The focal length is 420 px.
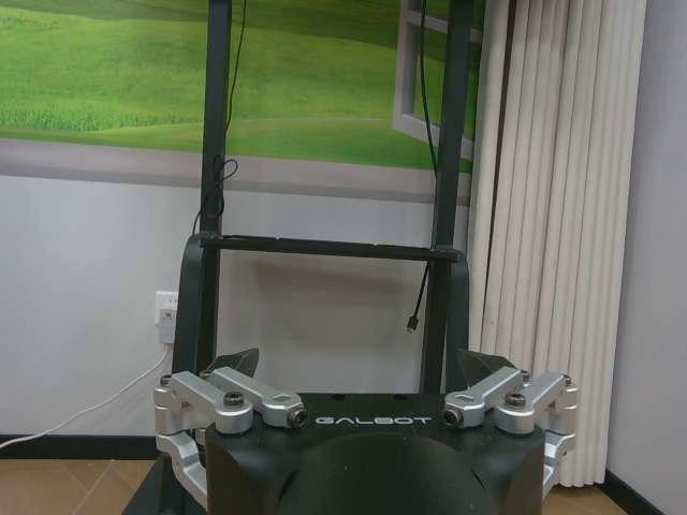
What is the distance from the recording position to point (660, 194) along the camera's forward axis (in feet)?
3.013

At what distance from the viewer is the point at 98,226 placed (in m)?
0.996

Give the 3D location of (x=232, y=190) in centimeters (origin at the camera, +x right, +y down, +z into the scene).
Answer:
(-25.8, -17.3, 102.2)

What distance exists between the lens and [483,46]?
3.085 ft

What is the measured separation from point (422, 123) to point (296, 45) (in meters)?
0.359

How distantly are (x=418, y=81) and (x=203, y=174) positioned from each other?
571mm

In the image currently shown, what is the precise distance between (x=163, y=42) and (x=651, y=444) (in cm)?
143.0

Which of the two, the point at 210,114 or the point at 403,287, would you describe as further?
the point at 403,287

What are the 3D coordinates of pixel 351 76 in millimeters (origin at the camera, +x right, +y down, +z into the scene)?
(32, -452, 1023)

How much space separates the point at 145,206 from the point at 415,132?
68.5cm

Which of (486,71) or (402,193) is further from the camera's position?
(402,193)

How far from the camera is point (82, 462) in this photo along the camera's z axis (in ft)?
3.351

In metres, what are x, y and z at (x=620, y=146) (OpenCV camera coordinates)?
(0.648, -0.264, 0.954)

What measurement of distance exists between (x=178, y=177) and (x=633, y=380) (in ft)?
3.849

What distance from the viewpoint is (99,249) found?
1.001m

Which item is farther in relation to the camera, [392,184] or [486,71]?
[392,184]

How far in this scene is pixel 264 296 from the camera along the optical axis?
3.453 ft

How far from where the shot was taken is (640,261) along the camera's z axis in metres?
0.964

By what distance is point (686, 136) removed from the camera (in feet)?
2.848

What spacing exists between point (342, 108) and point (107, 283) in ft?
2.338

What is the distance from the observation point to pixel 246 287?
3.431 feet
